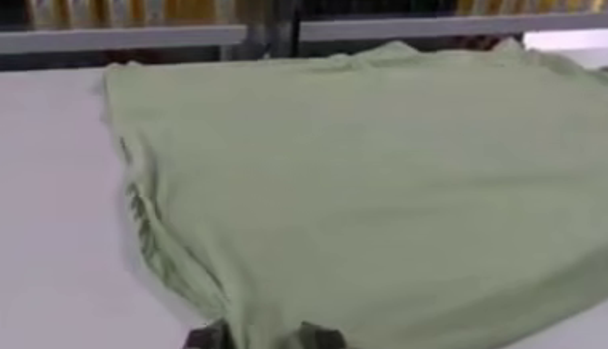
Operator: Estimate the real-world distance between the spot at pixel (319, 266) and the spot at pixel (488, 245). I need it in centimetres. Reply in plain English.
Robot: The estimated distance from the spot at pixel (488, 245) to the spot at pixel (319, 266) is 9.2 centimeters.
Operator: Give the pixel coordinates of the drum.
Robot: I can't find the drum in this picture.
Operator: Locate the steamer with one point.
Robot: I'd need a view that shows the steamer, and this one doesn't.
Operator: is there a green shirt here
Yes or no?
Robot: yes
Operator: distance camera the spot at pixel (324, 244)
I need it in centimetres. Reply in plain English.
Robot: The depth at the spot at pixel (324, 244) is 27.3 centimeters.
